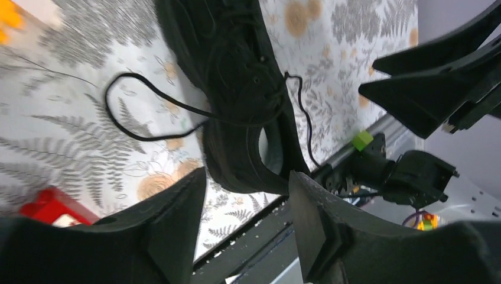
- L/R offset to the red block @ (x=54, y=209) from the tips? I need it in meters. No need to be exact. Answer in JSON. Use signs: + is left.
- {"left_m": 0.16}
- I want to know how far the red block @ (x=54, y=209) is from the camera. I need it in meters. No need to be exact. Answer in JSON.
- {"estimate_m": 0.20}
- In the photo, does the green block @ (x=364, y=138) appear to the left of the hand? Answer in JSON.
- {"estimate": false}
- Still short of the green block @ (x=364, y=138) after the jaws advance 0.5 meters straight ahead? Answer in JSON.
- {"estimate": false}
